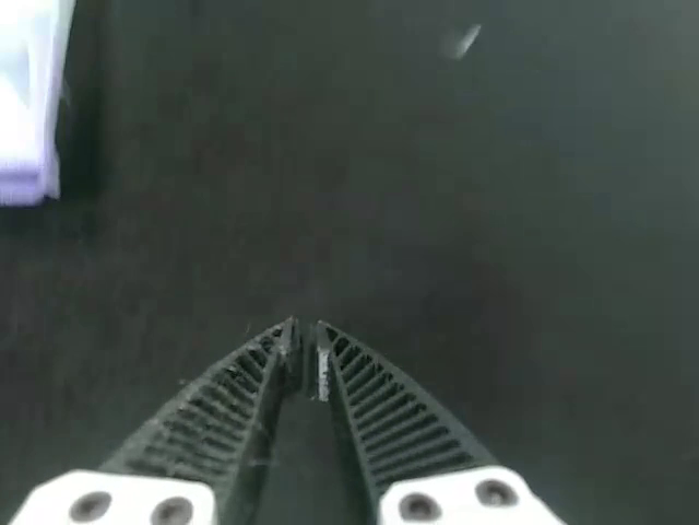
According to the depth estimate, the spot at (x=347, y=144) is 0.24 meters from the camera.
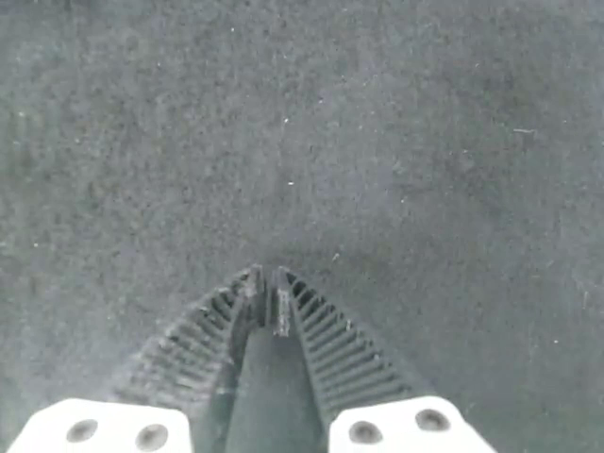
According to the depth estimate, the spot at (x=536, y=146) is 0.15 meters from the camera.
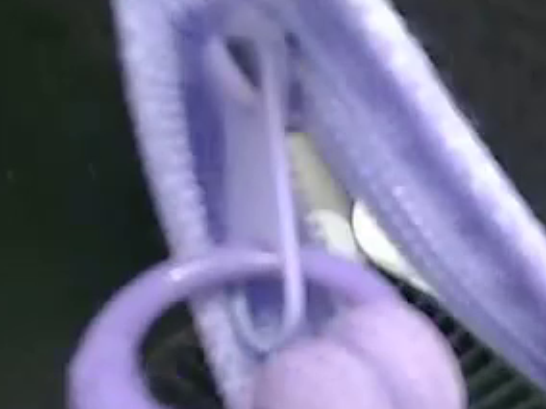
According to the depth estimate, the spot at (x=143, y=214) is 0.26 meters from the camera.
